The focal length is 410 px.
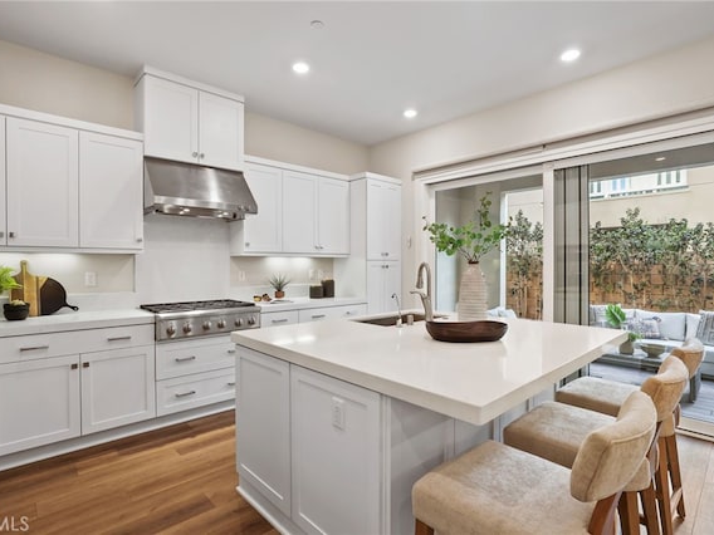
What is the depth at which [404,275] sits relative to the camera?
511cm

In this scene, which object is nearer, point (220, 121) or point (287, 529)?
point (287, 529)

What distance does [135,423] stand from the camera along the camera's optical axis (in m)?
3.02

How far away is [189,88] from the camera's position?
3.47 meters

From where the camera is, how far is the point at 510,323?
2.62m

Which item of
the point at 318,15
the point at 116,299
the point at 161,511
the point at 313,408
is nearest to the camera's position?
the point at 313,408

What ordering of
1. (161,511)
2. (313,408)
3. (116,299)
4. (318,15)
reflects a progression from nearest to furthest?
(313,408)
(161,511)
(318,15)
(116,299)

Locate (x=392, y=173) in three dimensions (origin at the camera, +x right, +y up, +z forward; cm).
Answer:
(46, 120, 524)

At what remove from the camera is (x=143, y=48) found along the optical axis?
3.01m

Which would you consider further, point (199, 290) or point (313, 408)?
point (199, 290)

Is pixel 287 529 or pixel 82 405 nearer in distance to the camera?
pixel 287 529

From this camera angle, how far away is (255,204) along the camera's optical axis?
3720mm

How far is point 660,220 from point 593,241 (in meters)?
0.50

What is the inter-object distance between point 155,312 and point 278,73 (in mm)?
2201

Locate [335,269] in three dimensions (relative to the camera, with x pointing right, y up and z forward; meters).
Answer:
(-0.28, -0.02, 5.10)

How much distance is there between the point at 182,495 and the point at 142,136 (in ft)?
8.69

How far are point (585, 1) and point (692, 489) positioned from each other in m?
2.94

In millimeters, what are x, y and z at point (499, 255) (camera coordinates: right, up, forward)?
(1500, 126, 4305)

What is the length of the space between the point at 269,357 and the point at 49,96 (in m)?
2.89

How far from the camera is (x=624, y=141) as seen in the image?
11.0ft

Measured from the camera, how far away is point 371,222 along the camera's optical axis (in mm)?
4753

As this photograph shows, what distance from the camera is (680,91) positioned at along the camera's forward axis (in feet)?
10.0

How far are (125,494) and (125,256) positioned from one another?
194 centimetres
